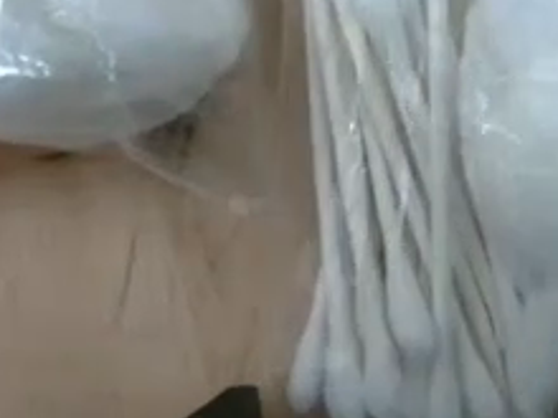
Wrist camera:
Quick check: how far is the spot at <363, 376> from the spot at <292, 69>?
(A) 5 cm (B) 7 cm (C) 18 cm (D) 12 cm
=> (A) 5 cm
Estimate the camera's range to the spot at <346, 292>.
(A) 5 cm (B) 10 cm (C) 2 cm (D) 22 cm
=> (B) 10 cm
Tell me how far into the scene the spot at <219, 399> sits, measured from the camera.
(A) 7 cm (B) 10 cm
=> (B) 10 cm
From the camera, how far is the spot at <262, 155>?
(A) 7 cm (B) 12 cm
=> (B) 12 cm
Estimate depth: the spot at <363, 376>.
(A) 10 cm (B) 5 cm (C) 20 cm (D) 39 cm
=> (A) 10 cm
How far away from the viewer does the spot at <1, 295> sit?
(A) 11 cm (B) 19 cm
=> (A) 11 cm
